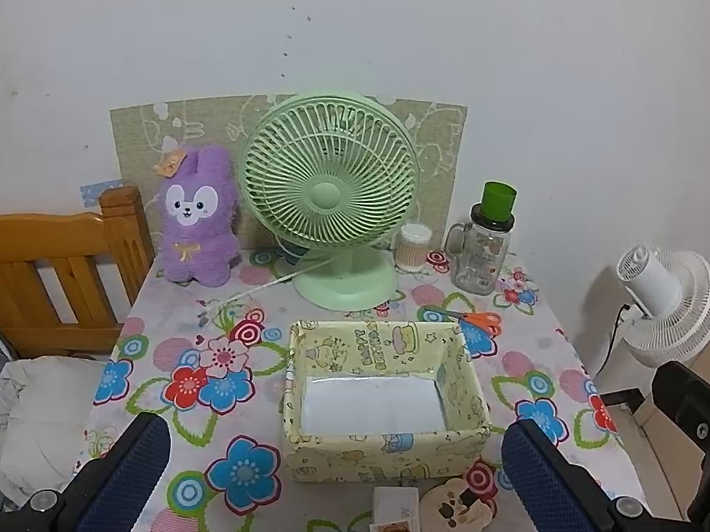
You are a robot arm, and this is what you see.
Judging by the image, how wide do you think the light-green desk fan near (326, 167) is?
[A] 212 millimeters [B] 413 millimeters
=> [A]
how far apart the yellow cartoon-print box near (381, 399) and the light-green desk fan near (326, 167)
[A] 282 millimeters [B] 400 millimeters
=> [A]
Estimate how far from the lens the light-green desk fan near (326, 167) is.
[A] 933 millimeters [B] 425 millimeters
=> [B]
Give me the range from the camera to the yellow cartoon-print box near (381, 399).
[A] 841 millimeters [B] 1469 millimeters [C] 276 millimeters [D] 482 millimeters
=> [D]
